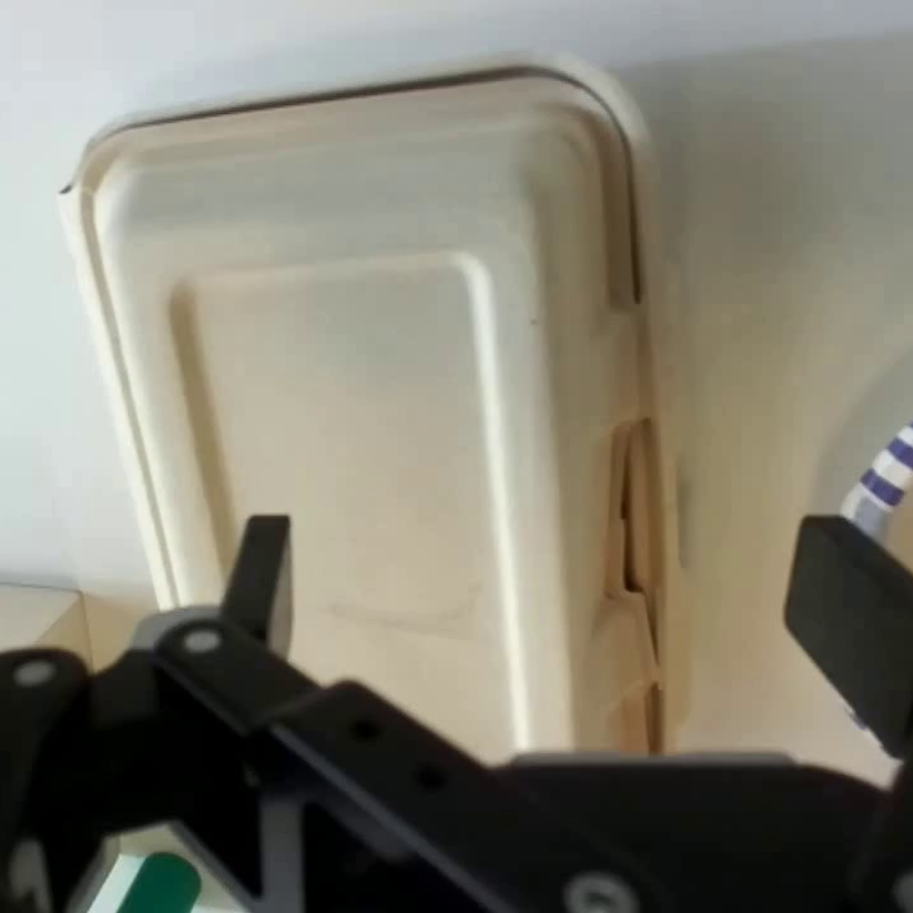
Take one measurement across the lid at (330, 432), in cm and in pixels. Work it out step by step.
Actual size ≈ 14.1 cm
Edge pixels: (127, 453), (644, 400)
Size in pixels = √((644 − 127)² + (453 − 400)²) = 520 px
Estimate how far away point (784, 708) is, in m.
0.319
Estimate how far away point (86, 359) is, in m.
0.324
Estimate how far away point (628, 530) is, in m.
0.268
